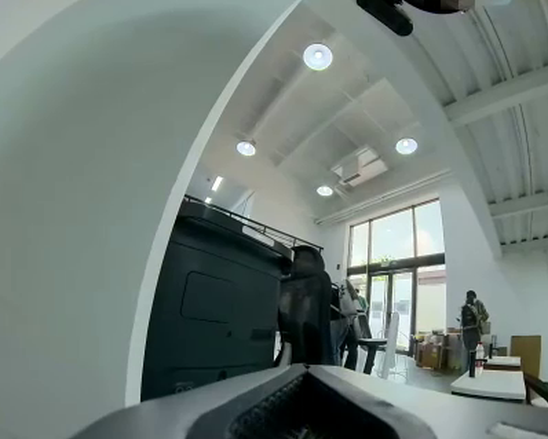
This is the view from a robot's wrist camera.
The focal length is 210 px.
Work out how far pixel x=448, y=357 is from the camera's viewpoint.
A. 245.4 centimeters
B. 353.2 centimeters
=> A
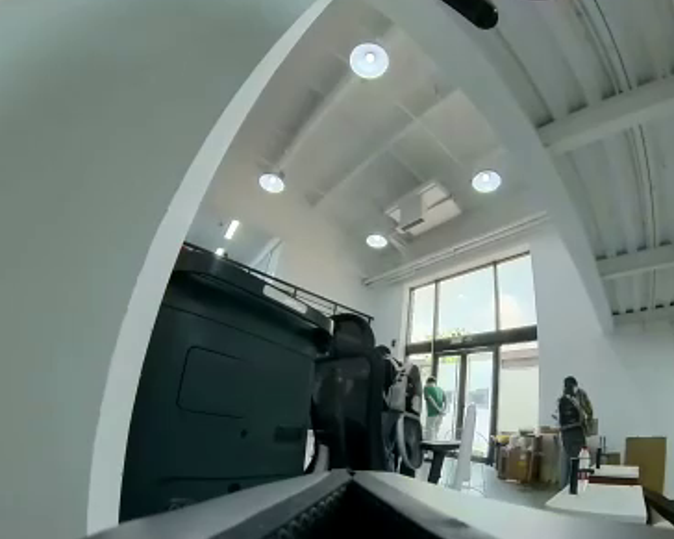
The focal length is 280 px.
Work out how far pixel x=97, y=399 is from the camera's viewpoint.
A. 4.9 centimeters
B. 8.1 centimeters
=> B
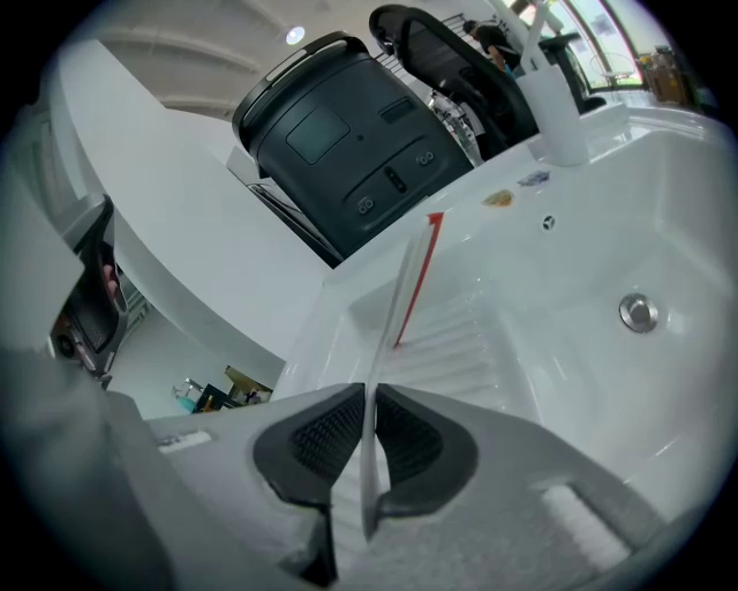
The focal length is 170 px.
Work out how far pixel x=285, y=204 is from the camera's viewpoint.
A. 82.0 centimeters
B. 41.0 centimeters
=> A
